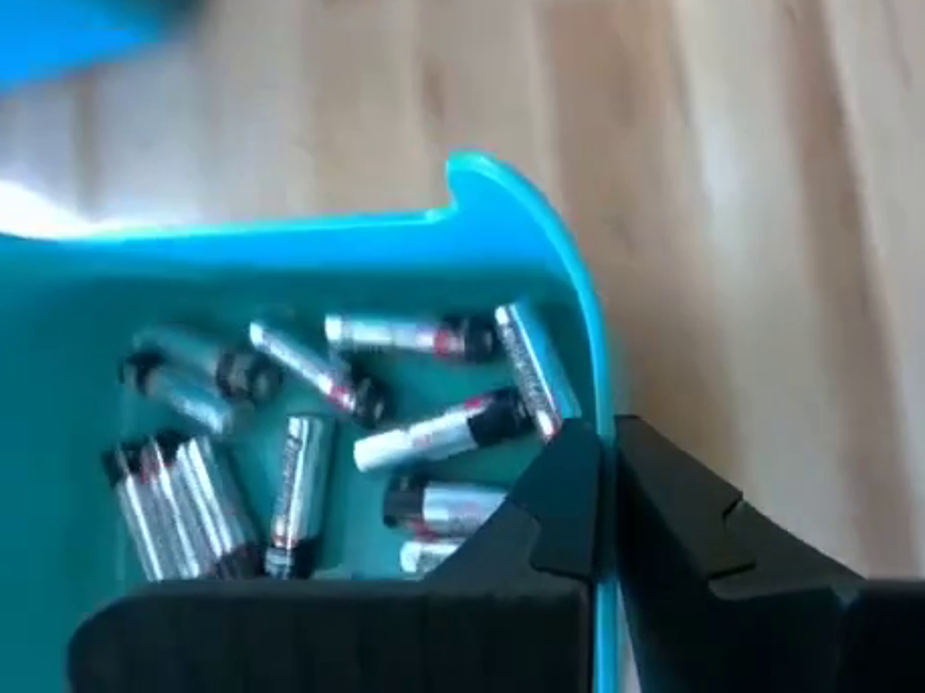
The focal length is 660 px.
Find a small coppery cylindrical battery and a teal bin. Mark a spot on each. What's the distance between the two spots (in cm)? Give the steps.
Small coppery cylindrical battery: pixel (350, 388), depth ≈ 20.5 cm
Teal bin: pixel (27, 310), depth ≈ 19.8 cm
Offset across the image ≈ 10.1 cm
Depth offset = 20.5 − 19.8 = 0.7 cm
Straight-line distance = √(offset across the image² + depth offset²) = √(10.1² + 0.7²) = 10.1 cm
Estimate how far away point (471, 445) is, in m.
0.197
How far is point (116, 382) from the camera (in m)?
0.229
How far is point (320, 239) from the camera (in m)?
0.164
